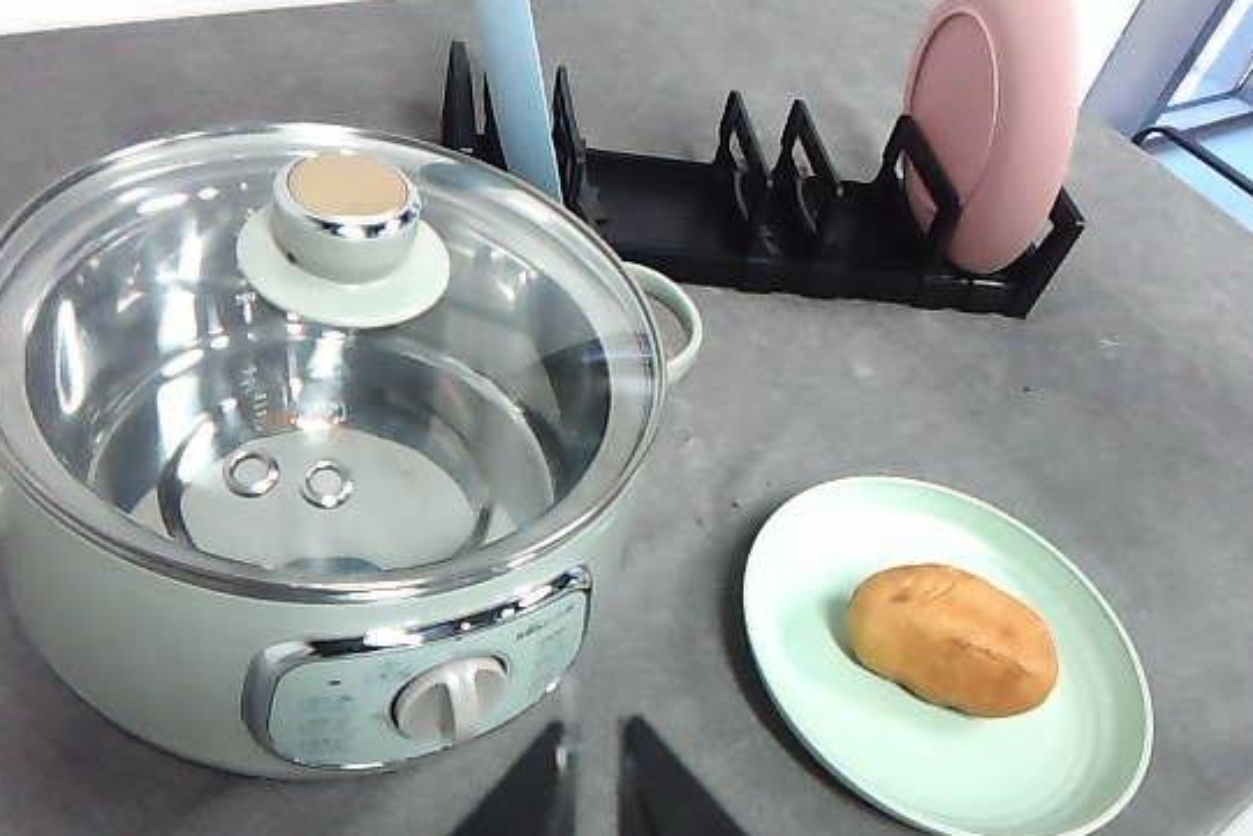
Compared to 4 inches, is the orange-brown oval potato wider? no
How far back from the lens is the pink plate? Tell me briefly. Maybe 24.1 inches.
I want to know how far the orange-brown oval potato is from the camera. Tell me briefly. Somewhere near 18.7 inches.
